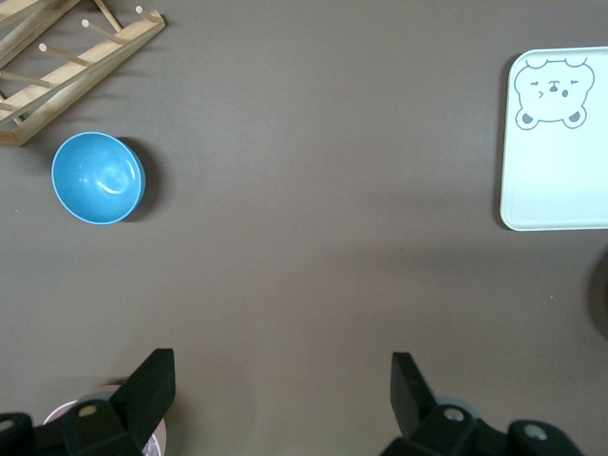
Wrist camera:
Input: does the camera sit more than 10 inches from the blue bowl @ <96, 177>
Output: yep
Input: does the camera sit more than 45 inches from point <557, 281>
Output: nope
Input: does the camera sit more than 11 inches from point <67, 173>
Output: yep
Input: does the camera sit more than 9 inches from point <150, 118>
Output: yep
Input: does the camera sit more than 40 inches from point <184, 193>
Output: nope
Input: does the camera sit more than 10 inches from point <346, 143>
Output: yep
